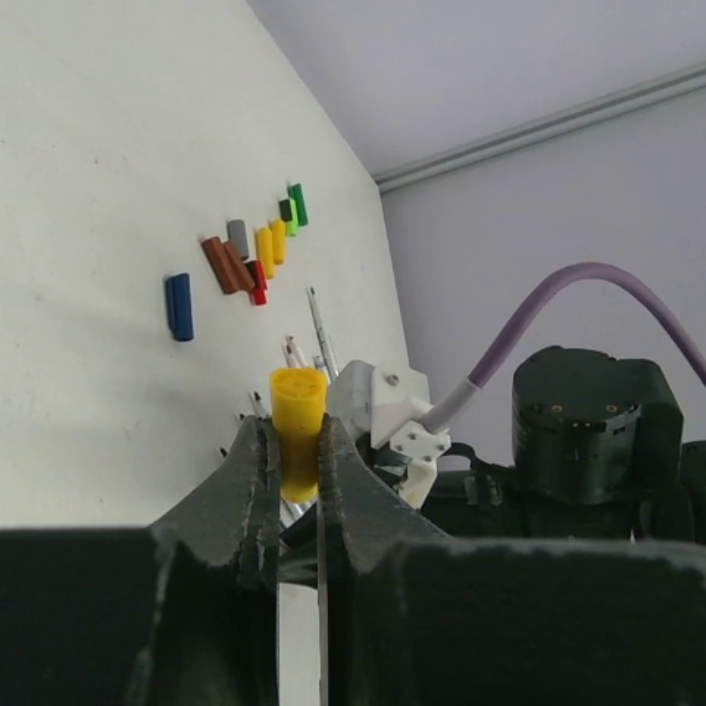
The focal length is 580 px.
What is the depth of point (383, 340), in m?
0.766
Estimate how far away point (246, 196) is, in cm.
47.9
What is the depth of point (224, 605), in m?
0.053
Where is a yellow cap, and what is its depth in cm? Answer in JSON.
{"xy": [296, 389], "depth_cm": 12.7}
